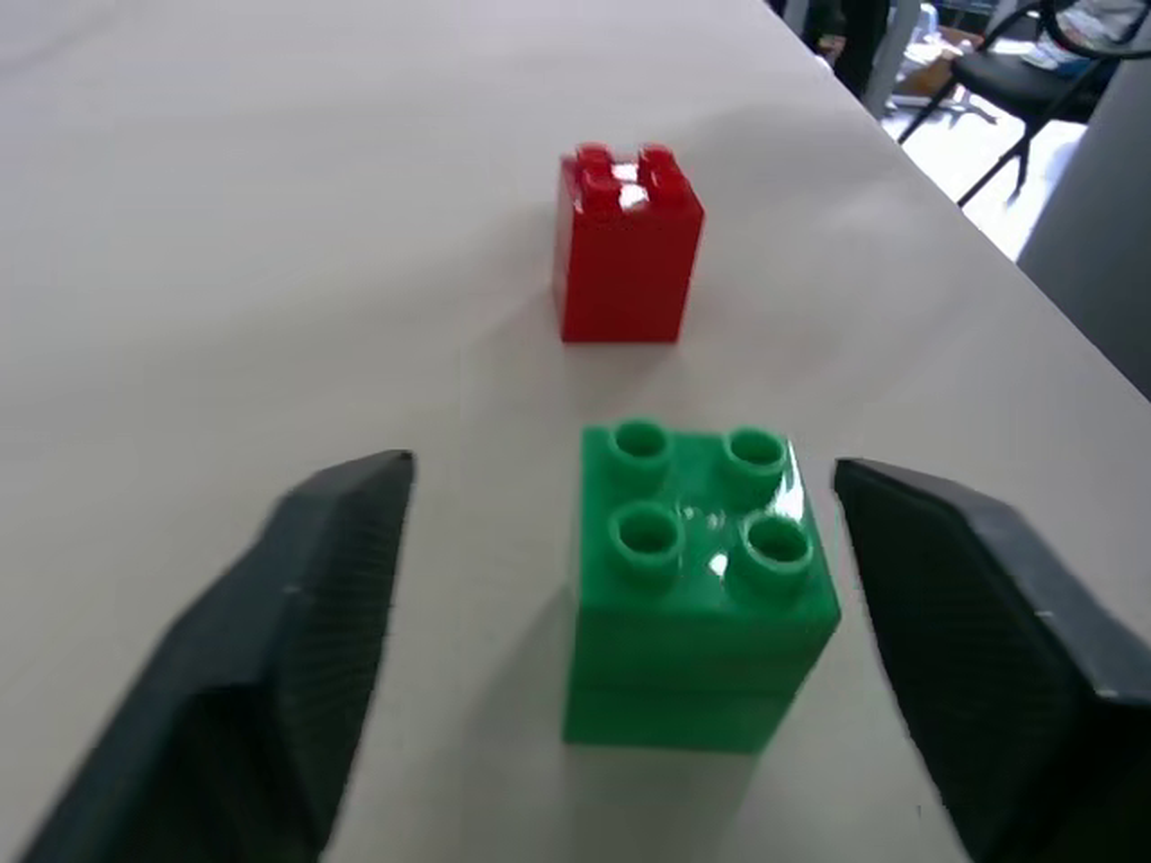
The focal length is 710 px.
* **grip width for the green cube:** 3.0 centimeters.
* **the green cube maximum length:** 4.7 centimeters.
